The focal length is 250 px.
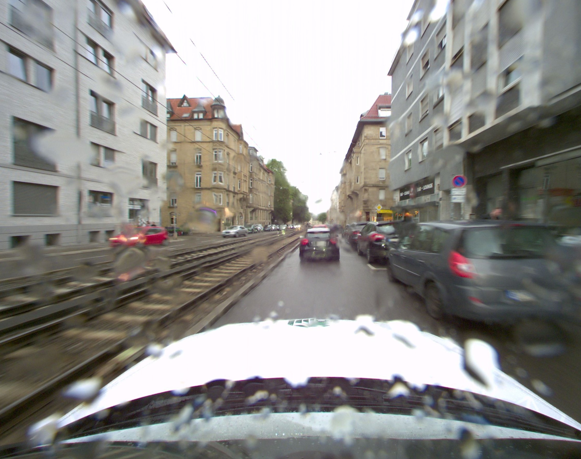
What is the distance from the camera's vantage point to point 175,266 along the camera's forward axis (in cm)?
975

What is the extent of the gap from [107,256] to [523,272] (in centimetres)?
1505

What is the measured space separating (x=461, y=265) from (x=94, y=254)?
16.5m

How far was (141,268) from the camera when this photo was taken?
992 centimetres

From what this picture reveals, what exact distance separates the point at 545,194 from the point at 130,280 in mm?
12959

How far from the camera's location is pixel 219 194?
4153 cm

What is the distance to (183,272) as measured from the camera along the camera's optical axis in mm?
8616

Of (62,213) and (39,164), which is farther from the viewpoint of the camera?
(62,213)

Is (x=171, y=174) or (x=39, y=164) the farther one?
(x=171, y=174)

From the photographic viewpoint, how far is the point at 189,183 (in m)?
41.7

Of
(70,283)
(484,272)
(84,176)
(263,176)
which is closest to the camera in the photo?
(484,272)

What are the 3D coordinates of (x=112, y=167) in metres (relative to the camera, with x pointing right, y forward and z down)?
(-13.86, 20.43, -4.85)

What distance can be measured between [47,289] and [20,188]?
12109mm

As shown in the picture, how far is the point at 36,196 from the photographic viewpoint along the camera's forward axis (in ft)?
50.1

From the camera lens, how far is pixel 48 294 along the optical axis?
6436 mm

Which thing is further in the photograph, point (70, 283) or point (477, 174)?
point (477, 174)

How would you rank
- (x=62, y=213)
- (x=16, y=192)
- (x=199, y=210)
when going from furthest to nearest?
(x=199, y=210)
(x=62, y=213)
(x=16, y=192)

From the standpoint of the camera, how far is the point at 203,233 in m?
41.1

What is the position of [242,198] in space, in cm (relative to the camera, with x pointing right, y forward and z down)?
(-949, 5099, -613)

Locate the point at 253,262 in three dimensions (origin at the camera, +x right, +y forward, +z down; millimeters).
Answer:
(-1581, 11261, 1418)

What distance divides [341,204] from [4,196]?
217 feet

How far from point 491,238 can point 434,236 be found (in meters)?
0.88

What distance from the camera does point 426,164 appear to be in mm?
15264
